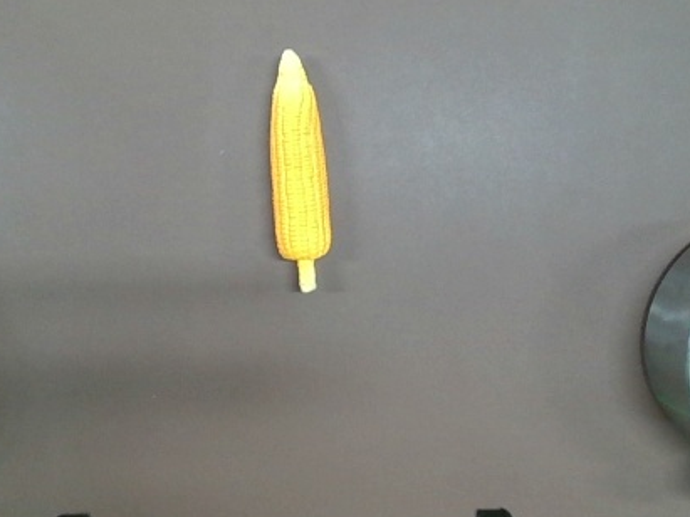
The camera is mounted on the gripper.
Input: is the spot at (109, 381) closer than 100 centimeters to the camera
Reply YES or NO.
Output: YES
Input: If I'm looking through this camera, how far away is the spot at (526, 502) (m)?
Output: It's 0.629 meters away.
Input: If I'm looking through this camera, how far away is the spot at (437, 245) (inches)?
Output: 23.7 inches.
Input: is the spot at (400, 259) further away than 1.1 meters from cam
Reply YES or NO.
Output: NO
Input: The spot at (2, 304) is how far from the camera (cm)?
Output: 60.1 centimeters or so.
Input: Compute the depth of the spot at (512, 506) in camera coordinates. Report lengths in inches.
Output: Its depth is about 24.8 inches.
